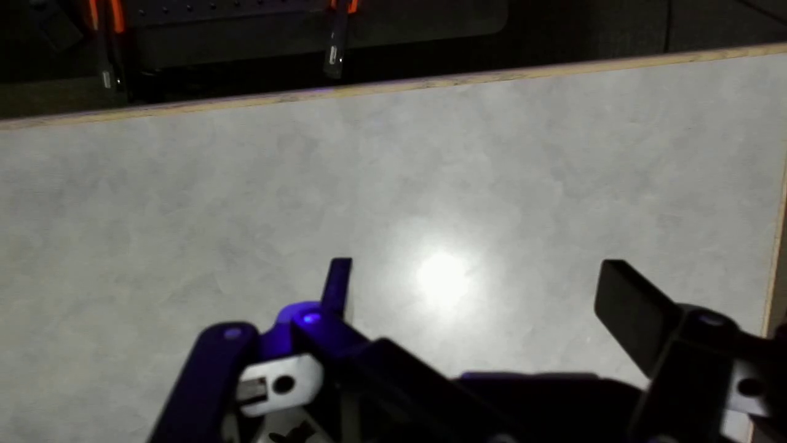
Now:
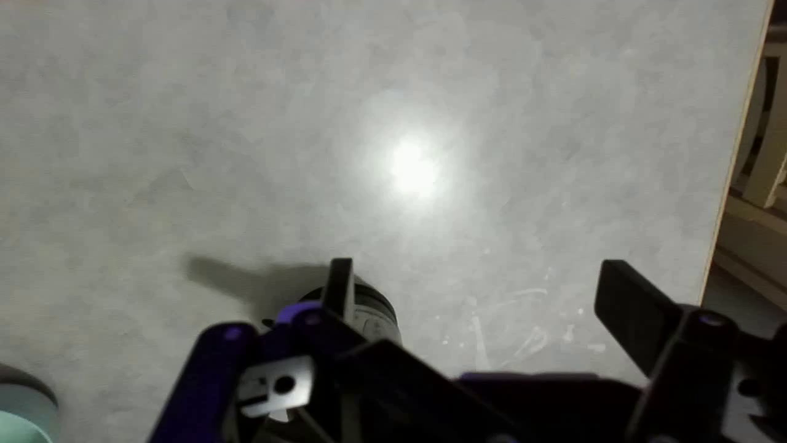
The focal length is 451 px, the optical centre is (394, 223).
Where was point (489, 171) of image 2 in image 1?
[509, 298]
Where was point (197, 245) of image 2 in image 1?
hidden
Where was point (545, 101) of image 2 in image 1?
[567, 236]
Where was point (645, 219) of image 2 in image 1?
hidden
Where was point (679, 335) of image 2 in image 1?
on the gripper
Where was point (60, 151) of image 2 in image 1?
[111, 250]
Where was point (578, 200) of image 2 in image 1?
[602, 335]
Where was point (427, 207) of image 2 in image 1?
[446, 329]
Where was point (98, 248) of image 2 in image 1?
[125, 343]
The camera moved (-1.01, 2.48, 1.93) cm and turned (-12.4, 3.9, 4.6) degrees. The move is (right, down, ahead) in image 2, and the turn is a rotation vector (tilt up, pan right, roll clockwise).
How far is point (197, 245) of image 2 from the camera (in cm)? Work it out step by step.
Same point in image 1: hidden, so can't triangulate
Estimated depth ≈ 56.5 cm
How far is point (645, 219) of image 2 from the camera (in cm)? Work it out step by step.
Same point in image 1: hidden, so can't triangulate
Estimated depth ≈ 65.3 cm
